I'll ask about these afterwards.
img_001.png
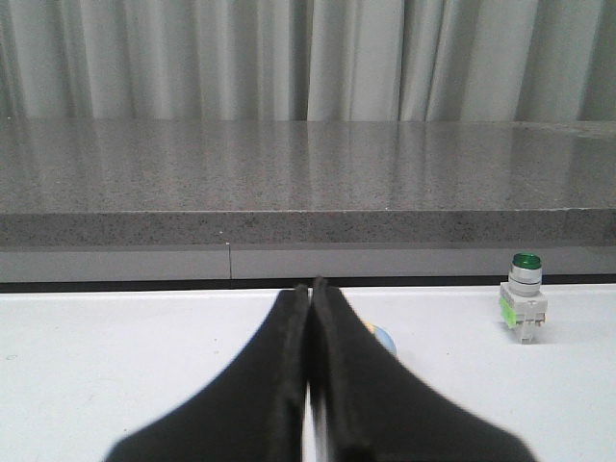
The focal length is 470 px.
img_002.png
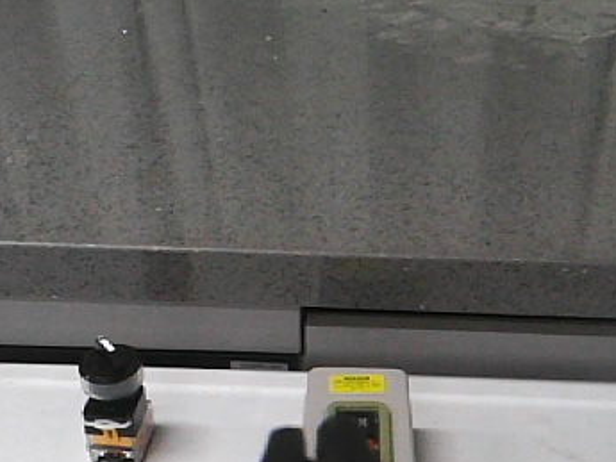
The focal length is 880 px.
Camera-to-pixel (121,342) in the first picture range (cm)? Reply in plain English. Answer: Measured from the camera, pixel (121,342) in the first picture is 44.8 centimeters away.
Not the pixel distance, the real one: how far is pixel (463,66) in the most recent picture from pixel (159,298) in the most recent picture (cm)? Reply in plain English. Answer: A straight line from pixel (463,66) in the most recent picture to pixel (159,298) in the most recent picture would be 40.0 centimeters long.
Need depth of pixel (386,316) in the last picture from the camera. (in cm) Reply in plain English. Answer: Along the camera's viewing axis, pixel (386,316) in the last picture is 55.9 centimeters out.
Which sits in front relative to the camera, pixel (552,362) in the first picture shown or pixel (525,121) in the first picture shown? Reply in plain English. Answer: Of pixel (552,362) in the first picture shown and pixel (525,121) in the first picture shown, the shallower in depth is pixel (552,362) in the first picture shown.
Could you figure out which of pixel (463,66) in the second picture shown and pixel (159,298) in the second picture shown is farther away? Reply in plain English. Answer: Between pixel (463,66) in the second picture shown and pixel (159,298) in the second picture shown, the greater distance from the camera belongs to pixel (463,66) in the second picture shown.
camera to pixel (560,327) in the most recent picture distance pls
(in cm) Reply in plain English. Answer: The camera depth at pixel (560,327) in the most recent picture is 54.9 centimeters.
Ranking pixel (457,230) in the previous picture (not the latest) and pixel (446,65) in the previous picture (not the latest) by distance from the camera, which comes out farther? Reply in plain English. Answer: Of the pair pixel (457,230) in the previous picture (not the latest) and pixel (446,65) in the previous picture (not the latest), the one farther out is pixel (446,65) in the previous picture (not the latest).
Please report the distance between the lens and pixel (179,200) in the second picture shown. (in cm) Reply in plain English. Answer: Along the camera's viewing axis, pixel (179,200) in the second picture shown is 58.2 centimeters out.
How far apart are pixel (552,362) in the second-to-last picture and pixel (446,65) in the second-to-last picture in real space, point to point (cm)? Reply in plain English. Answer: The direct distance between pixel (552,362) in the second-to-last picture and pixel (446,65) in the second-to-last picture works out to 81.9 centimeters.
